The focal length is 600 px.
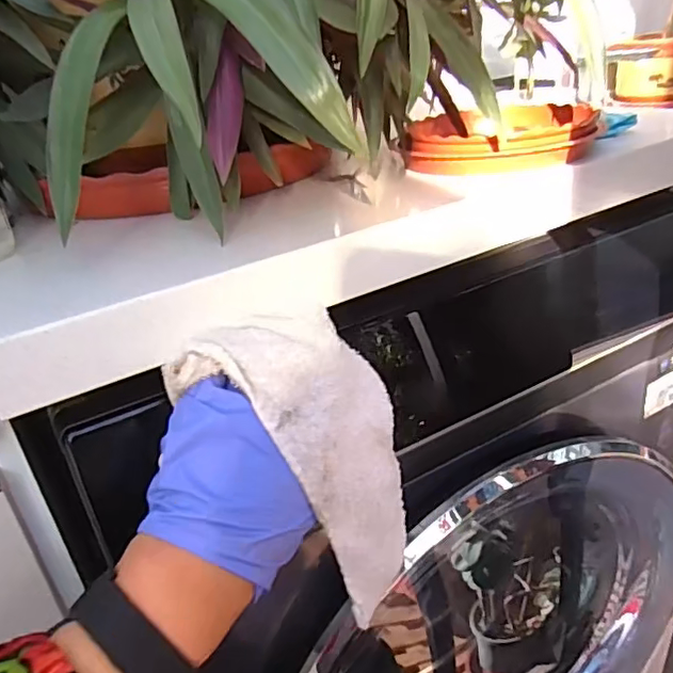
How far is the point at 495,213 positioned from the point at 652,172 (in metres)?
0.17

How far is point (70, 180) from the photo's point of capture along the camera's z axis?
1.091 ft

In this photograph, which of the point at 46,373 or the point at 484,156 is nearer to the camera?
the point at 46,373

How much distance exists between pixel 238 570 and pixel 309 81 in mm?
232

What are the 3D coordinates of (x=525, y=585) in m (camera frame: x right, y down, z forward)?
(0.234, 0.308, 0.736)

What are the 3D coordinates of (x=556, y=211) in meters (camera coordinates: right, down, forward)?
(0.168, -0.095, 0.468)

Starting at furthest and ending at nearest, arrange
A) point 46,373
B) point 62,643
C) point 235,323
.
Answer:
point 235,323 > point 46,373 > point 62,643

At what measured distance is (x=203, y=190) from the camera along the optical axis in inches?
14.71

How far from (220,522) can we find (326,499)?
5.9 centimetres

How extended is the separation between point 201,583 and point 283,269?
17.9 centimetres

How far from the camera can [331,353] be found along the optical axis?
34.4 centimetres

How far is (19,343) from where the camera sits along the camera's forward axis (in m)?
0.29

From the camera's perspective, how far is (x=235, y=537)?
11.23 inches

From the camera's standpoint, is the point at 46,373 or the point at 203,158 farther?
the point at 203,158

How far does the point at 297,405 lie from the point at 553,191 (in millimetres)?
280

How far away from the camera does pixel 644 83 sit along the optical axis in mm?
1205

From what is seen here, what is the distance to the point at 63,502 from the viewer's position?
0.39 m

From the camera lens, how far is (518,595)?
0.74 meters

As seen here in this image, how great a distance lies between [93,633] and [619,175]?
479mm

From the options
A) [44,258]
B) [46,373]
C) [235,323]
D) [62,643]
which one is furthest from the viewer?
[44,258]

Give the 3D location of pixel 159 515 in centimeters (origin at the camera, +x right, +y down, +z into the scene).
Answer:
(-8.6, 8.7, 28.8)

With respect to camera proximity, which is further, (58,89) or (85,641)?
(58,89)

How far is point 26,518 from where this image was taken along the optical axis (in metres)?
0.37
